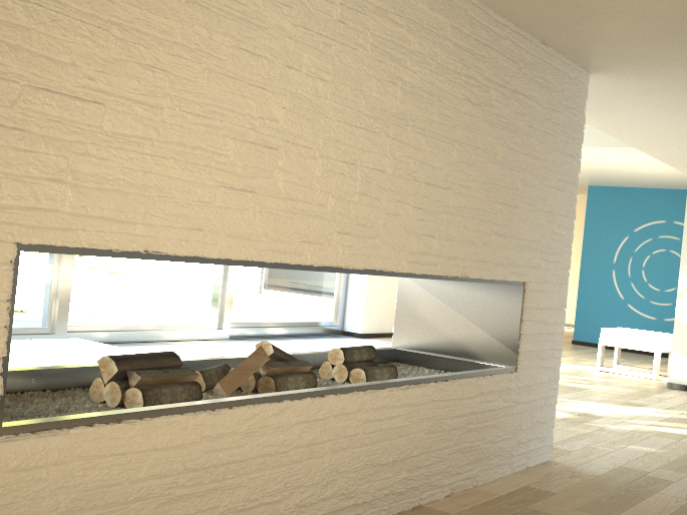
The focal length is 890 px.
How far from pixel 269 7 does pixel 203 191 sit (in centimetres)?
56

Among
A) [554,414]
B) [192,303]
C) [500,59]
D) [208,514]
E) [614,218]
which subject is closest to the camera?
[208,514]

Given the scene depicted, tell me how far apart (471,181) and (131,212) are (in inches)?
66.4

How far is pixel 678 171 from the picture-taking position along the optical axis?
9.60m

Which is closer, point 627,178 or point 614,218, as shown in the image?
point 627,178

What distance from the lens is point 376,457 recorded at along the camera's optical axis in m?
3.10

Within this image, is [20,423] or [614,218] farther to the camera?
[614,218]

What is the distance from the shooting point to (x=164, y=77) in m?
2.19

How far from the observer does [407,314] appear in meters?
4.35

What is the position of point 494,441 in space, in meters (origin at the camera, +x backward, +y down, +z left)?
(-3.85, 0.80, -0.66)

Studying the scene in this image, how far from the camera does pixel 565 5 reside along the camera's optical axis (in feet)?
10.9

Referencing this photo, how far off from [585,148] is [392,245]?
6087mm

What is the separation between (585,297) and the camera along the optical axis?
472 inches

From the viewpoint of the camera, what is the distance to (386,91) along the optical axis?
296 cm

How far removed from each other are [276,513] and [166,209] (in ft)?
3.33

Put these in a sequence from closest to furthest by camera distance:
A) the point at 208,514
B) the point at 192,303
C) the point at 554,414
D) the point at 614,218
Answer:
the point at 208,514, the point at 554,414, the point at 192,303, the point at 614,218

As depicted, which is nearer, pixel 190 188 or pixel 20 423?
pixel 20 423

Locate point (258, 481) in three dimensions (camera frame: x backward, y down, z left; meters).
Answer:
(-2.60, 0.65, 0.25)

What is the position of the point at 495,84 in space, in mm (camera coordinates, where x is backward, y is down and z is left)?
(-3580, -704, -620)

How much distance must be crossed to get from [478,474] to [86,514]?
6.67 ft

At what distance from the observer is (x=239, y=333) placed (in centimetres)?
873

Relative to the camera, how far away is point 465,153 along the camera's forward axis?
3426mm

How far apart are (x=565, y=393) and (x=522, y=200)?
3.49 metres
